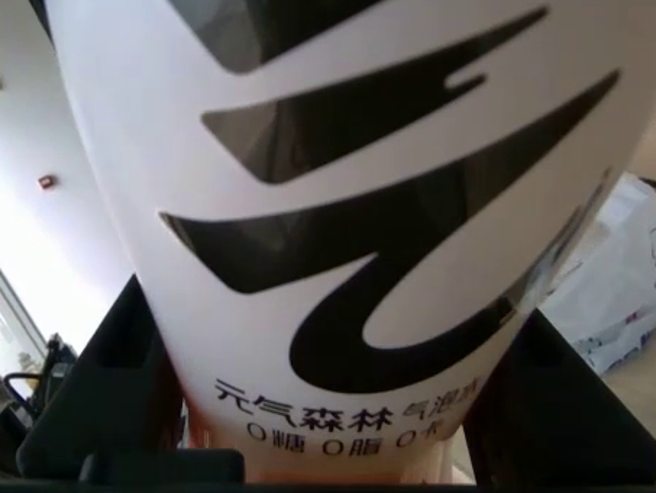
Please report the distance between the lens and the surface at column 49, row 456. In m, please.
approximately 0.06 metres
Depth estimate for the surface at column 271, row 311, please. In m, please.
approximately 0.06 metres
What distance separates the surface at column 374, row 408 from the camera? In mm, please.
approximately 70 millimetres
